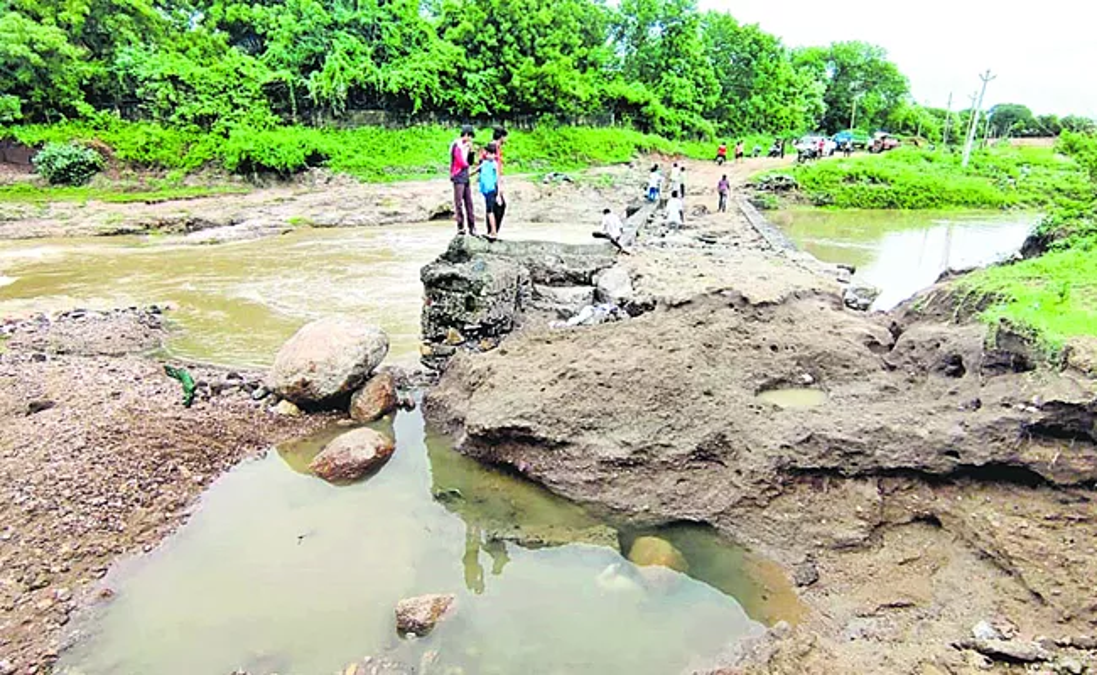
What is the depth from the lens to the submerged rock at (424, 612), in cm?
399.6
